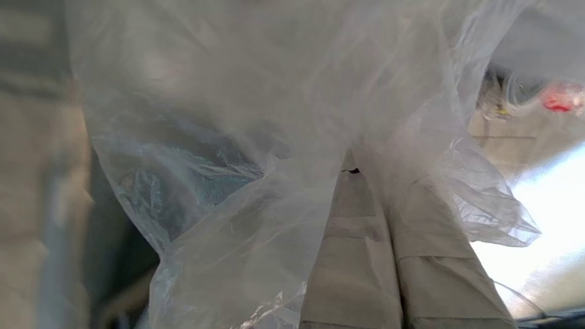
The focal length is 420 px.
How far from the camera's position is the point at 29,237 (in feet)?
2.23

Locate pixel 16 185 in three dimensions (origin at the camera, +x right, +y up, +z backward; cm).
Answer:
(-38.3, -3.0, -63.7)

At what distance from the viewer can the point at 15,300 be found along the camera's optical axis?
0.72 meters

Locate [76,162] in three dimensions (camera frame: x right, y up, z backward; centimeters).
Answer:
(-30.9, 0.2, -65.1)

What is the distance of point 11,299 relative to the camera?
723 millimetres

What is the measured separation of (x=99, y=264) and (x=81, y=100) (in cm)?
29.4

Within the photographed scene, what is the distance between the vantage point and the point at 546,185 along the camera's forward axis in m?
1.18

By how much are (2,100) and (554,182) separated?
131.5 cm

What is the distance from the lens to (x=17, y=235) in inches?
26.52

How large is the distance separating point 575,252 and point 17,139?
5.682 feet

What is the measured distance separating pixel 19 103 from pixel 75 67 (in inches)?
3.26

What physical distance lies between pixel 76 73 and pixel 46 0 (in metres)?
0.09

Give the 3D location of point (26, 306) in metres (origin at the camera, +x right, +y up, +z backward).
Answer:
(-0.431, -0.233, -0.738)

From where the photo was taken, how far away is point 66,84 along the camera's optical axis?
1.969ft

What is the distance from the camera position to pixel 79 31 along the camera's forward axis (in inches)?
22.80

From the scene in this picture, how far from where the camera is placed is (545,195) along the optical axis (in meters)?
1.21

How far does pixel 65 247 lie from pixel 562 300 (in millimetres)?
1853

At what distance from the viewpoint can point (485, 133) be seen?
956mm
